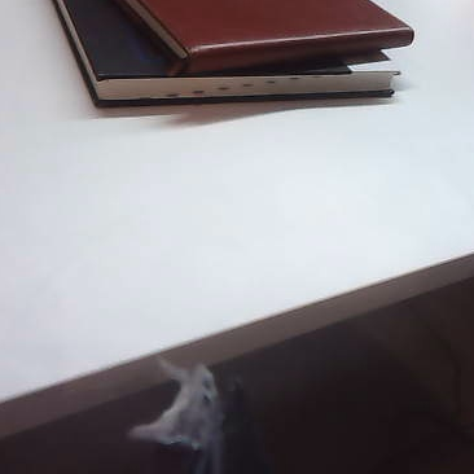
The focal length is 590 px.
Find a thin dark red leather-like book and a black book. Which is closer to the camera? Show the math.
Thin dark red leather-like book: at (228, 14), depth ≈ 42.9 cm
Black book: at (122, 62), depth ≈ 38.2 cm
Comparison: 38.2 < 42.9
Closer: black book
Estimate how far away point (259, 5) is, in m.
0.457
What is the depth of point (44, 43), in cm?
42.5
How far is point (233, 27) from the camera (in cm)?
41.3
